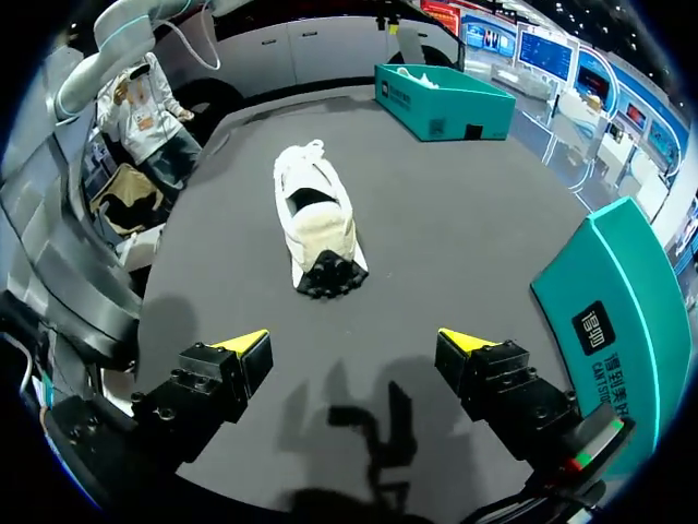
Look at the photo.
Seen from the camera, the point at <378, 276> lies at a depth of 29 cm.
The point at <344, 296> has a depth from the camera of 28 cm.
The point at <464, 203> has a depth from the camera of 36 cm.
Weighing the point at <279, 269> against the point at <372, 129> for camera distance, the nearer is the point at <279, 269>.
The point at <285, 402> appears at a camera distance of 20 cm.
The point at <456, 186> sits 39 cm from the camera.
